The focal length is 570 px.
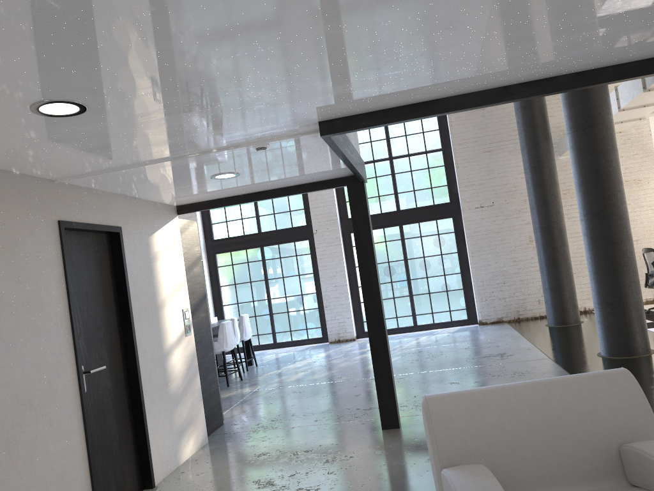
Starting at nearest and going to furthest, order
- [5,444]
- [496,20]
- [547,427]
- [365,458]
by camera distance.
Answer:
[496,20]
[547,427]
[5,444]
[365,458]

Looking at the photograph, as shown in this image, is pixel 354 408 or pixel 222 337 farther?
pixel 222 337

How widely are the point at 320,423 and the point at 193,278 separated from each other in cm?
194

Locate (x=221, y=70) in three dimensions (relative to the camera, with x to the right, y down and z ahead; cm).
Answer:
(-42, -73, 225)

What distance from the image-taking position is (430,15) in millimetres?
2015

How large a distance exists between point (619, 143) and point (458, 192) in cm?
308

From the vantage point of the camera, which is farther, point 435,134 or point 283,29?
point 435,134

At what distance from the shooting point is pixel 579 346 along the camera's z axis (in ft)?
24.7

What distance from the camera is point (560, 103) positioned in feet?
35.7

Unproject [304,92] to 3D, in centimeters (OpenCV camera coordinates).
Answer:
(-11, -76, 265)

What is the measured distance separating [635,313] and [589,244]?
92cm

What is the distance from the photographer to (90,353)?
391 cm

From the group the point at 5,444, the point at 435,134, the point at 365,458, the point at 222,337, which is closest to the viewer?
the point at 5,444

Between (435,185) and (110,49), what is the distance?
1015cm

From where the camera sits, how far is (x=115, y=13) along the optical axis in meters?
1.69

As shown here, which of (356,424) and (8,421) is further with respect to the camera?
(356,424)

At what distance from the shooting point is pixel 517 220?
36.1 ft

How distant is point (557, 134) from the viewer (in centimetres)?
1088

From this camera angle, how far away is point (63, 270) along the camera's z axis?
3657mm

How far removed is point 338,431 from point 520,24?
3.91 metres

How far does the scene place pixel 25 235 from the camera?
11.0 feet

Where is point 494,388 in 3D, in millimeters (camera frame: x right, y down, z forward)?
(796, 638, 2699)

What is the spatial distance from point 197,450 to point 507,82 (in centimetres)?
407
